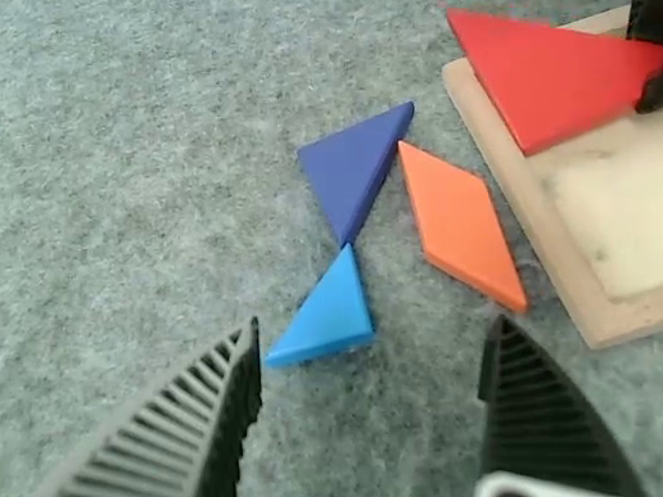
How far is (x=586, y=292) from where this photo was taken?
0.179 meters

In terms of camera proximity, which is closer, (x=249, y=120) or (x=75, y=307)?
(x=75, y=307)

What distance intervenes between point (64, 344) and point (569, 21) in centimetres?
22.8

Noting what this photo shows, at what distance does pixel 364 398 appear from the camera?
6.95 inches

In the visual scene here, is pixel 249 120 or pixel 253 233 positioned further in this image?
pixel 249 120

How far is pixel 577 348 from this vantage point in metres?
0.174

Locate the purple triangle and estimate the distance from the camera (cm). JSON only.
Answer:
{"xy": [356, 162], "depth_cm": 21.1}

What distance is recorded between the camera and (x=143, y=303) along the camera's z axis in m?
0.204

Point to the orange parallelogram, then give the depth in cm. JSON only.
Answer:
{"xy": [464, 225], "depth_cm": 19.3}

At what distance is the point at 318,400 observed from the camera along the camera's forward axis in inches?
7.04

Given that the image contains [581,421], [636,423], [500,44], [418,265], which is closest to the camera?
[581,421]

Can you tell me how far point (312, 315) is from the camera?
0.182 metres

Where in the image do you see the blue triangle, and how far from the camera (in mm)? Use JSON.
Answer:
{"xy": [327, 312], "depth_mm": 181}

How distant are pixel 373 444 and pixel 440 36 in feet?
0.543

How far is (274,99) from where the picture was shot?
241 millimetres

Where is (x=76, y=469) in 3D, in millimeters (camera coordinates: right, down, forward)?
(-36, 31, 82)

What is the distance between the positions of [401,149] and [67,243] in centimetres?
13.2

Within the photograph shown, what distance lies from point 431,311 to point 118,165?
141 millimetres

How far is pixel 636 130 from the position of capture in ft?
0.673

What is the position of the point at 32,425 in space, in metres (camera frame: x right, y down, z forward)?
(-0.097, 0.058, 0.189)
